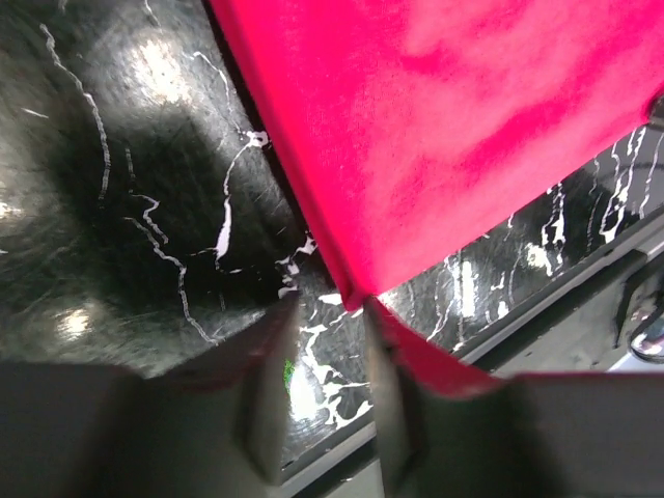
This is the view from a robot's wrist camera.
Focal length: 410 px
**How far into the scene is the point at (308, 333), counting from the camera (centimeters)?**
It's roughly 16.3 cm from the lens.

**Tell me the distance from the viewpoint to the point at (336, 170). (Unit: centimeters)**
The camera is 12.6 cm from the point at (336, 170).

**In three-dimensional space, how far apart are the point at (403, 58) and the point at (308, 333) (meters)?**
That's roughly 0.105 m.

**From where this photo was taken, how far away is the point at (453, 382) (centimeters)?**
Its depth is about 7.2 cm.

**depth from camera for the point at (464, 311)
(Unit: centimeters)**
I'd say 21.5 cm.

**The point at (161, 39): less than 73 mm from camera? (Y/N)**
N.

